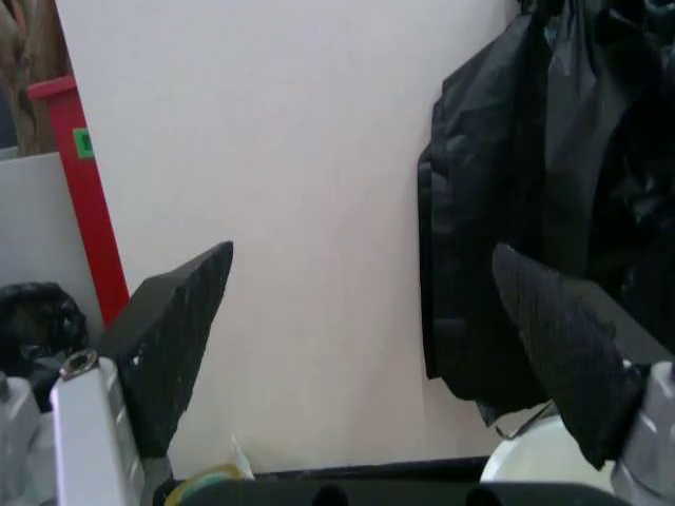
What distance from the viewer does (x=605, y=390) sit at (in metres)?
0.07

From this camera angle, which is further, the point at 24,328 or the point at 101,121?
the point at 24,328

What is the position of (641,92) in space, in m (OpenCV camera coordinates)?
(0.300, -0.121, 0.333)

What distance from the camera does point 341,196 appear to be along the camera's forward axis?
479 mm

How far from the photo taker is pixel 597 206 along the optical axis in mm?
368

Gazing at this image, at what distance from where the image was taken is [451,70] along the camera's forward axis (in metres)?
0.43

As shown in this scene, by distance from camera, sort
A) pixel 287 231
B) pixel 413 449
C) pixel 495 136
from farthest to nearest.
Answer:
1. pixel 413 449
2. pixel 287 231
3. pixel 495 136

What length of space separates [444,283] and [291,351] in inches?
9.81

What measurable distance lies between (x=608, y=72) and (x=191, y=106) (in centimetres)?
48.8

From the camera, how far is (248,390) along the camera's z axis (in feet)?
1.85

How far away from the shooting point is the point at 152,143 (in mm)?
466

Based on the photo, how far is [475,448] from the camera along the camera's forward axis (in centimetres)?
58.8

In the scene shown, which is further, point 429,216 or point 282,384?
point 282,384

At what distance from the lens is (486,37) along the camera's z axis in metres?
0.42

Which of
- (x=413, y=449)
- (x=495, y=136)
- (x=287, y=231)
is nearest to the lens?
(x=495, y=136)

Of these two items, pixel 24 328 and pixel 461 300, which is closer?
pixel 461 300

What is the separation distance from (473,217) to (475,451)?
1.127ft

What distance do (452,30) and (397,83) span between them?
0.08m

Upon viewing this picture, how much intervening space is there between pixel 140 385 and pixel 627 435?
0.352 ft

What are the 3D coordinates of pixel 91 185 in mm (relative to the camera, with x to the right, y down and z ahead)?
(-443, -98, 613)

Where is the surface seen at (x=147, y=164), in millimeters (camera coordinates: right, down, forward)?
(-264, -96, 474)

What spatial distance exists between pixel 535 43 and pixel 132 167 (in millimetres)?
525

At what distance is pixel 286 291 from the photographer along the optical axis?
1.699 feet
